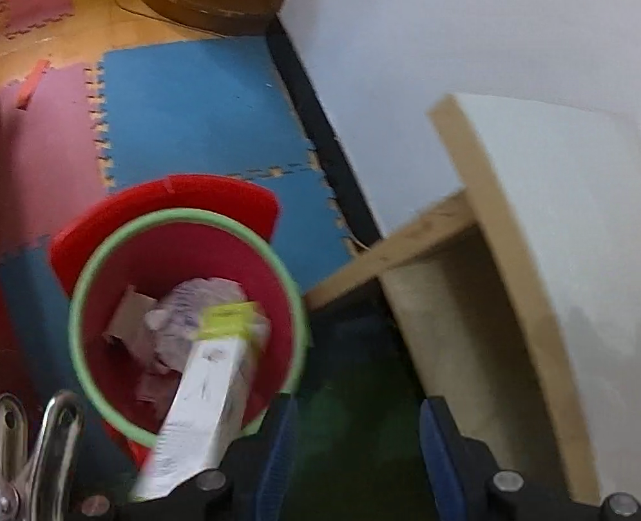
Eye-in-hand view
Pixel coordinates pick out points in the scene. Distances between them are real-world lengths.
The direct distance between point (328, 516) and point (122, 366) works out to 63.5 cm.
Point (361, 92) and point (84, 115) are 72.8 cm apart.
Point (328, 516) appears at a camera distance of 79.6 cm.
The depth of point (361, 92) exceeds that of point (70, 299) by 46.9 cm.
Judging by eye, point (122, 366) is 47.7 cm from the camera.
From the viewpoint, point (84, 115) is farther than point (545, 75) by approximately 39.0 cm.
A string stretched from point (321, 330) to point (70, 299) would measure 62.6 cm.
